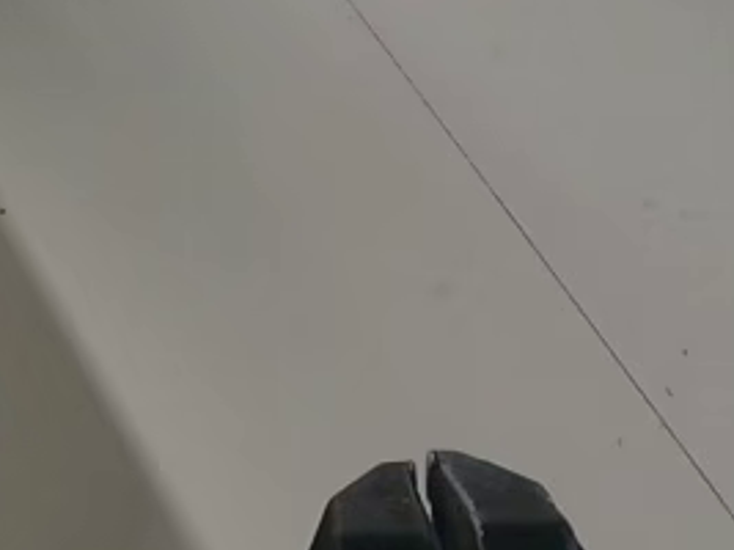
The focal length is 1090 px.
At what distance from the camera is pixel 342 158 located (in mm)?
255

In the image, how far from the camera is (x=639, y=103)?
0.28 meters

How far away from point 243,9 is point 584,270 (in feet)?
0.35

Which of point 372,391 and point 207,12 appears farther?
point 207,12

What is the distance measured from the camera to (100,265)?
224 mm

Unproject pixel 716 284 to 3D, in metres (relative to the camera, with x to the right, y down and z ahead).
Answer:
(0.080, 0.003, 0.252)

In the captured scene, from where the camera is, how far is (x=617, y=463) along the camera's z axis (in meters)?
0.22

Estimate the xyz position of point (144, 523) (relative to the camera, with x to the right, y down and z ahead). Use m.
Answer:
(-0.040, 0.045, 0.192)

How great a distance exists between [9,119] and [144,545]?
0.11 meters

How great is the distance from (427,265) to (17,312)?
0.09 meters

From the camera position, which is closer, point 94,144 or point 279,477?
point 279,477

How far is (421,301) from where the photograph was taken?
23.5 centimetres

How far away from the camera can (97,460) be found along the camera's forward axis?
0.650 ft

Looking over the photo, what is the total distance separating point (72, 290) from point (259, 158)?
55mm

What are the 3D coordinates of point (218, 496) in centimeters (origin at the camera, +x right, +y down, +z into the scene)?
(-2.8, 4.1, 19.8)

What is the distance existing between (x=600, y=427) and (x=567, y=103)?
3.62 inches

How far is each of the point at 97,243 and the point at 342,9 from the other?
3.84 inches

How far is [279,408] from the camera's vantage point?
0.21 metres

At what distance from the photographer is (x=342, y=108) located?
0.867 ft

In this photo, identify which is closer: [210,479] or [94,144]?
[210,479]

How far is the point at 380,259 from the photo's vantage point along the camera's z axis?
239 millimetres
